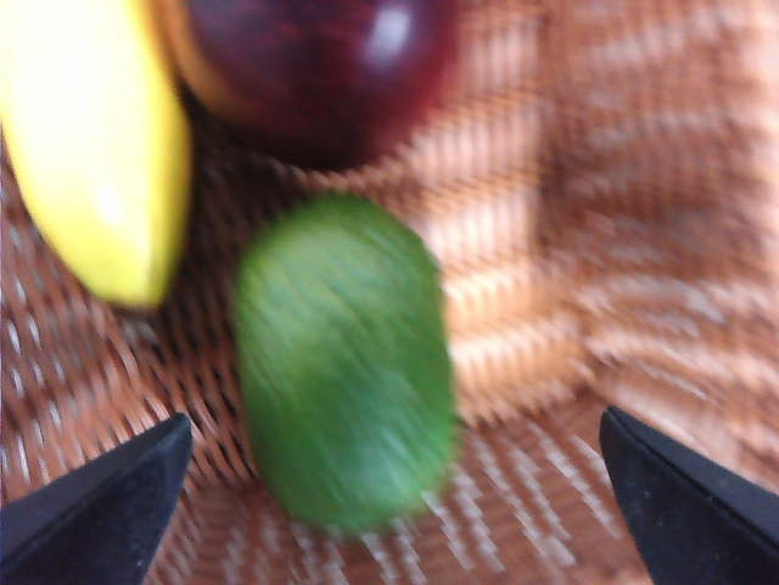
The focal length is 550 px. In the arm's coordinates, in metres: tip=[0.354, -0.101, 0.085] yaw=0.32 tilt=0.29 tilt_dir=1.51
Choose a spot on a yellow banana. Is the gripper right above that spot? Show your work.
Yellow banana: at (99, 160)
Going straight down, the gripper lands at: (403, 426)
Error right in the image ≈ -0.065 m
Error up in the image ≈ 0.059 m
Image right, in the arm's axes = (cos(yaw), sin(yaw)) = (cos(0.32), sin(0.32)) = (0.949, 0.315)
Image up, in the arm's axes = (-sin(yaw), cos(yaw)) = (-0.315, 0.949)
Move = error right × image right + error up × image up = -0.065 × (0.949, 0.315) + 0.059 × (-0.315, 0.949) = (-0.080, 0.036) m
New position = tip + move = (0.354, -0.101) + (-0.080, 0.036) = (0.274, -0.065) m
Length of the move = √((-0.080)² + 0.036²) = 0.088 m
Lined up (within 0.02 m)? 0.088 ≥ 0.02, so no
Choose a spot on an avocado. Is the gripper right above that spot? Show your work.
Avocado: at (343, 367)
Going straight down, the gripper lands at: (403, 426)
Error right in the image ≈ -0.013 m
Error up in the image ≈ 0.014 m
Image right, in the arm's axes = (cos(yaw), sin(yaw)) = (cos(0.32), sin(0.32)) = (0.949, 0.315)
Image up, in the arm's axes = (-sin(yaw), cos(yaw)) = (-0.315, 0.949)
Move = error right × image right + error up × image up = -0.013 × (0.949, 0.315) + 0.014 × (-0.315, 0.949) = (-0.017, 0.009) m
New position = tip + move = (0.354, -0.101) + (-0.017, 0.009) = (0.337, -0.092) m
Length of the move = √((-0.017)² + 0.009²) = 0.019 m
Lined up (within 0.02 m)? 0.019 < 0.02, so yes
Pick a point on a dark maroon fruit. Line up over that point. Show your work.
Dark maroon fruit: at (318, 62)
Going straight down, the gripper lands at: (403, 426)
Error right in the image ≈ -0.017 m
Error up in the image ≈ 0.075 m
Image right, in the arm's axes = (cos(yaw), sin(yaw)) = (cos(0.32), sin(0.32)) = (0.949, 0.315)
Image up, in the arm's axes = (-sin(yaw), cos(yaw)) = (-0.315, 0.949)
Move = error right × image right + error up × image up = -0.017 × (0.949, 0.315) + 0.075 × (-0.315, 0.949) = (-0.040, 0.066) m
New position = tip + move = (0.354, -0.101) + (-0.040, 0.066) = (0.314, -0.035) m
Length of the move = √((-0.040)² + 0.066²) = 0.077 m
Lined up already (within 0.02 m)? 0.077 ≥ 0.02, so no
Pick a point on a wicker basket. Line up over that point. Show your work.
Wicker basket: at (548, 244)
Going straight down, the gripper lands at: (403, 426)
Error right in the image ≈ 0.056 m
Error up in the image ≈ 0.041 m
Image right, in the arm's axes = (cos(yaw), sin(yaw)) = (cos(0.32), sin(0.32)) = (0.949, 0.315)
Image up, in the arm's axes = (-sin(yaw), cos(yaw)) = (-0.315, 0.949)
Move = error right × image right + error up × image up = 0.056 × (0.949, 0.315) + 0.041 × (-0.315, 0.949) = (0.040, 0.057) m
New position = tip + move = (0.354, -0.101) + (0.040, 0.057) = (0.394, -0.044) m
Length of the move = √(0.040² + 0.057²) = 0.070 m
Lined up already (within 0.02 m)? 0.070 ≥ 0.02, so no
